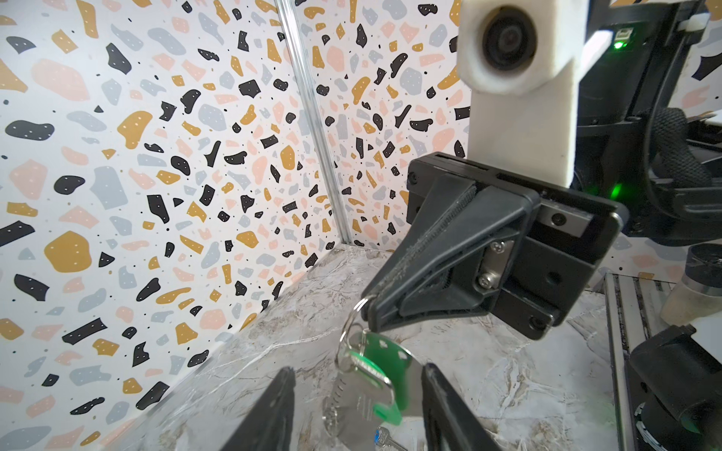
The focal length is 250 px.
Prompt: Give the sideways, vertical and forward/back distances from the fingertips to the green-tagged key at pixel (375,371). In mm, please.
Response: right: 8, up: 2, forward: 3

